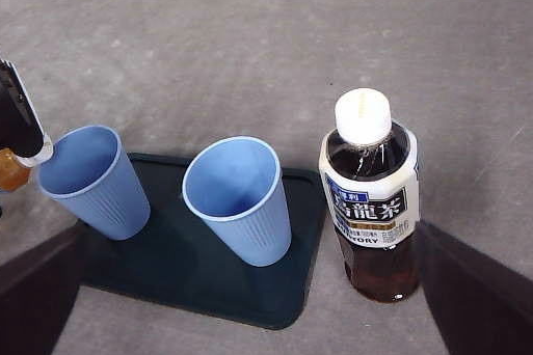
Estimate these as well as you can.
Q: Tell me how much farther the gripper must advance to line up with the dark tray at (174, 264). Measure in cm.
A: 27.1 centimeters
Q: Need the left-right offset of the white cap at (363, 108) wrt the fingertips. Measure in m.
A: 0.063 meters right
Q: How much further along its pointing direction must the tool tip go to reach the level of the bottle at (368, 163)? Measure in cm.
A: 14.2 centimeters
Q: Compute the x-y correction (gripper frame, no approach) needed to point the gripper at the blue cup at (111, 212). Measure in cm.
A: 13.2 centimeters left; 16.7 centimeters down
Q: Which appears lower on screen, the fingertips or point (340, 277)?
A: point (340, 277)
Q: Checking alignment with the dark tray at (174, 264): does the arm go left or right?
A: left
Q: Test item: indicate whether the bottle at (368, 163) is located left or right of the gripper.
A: right
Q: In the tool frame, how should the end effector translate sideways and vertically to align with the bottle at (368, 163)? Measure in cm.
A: 6.8 centimeters right; 4.8 centimeters down
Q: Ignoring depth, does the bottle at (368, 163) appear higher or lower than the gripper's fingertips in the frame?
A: higher
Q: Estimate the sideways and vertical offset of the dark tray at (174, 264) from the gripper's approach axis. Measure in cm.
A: 7.4 centimeters left; 21.8 centimeters down
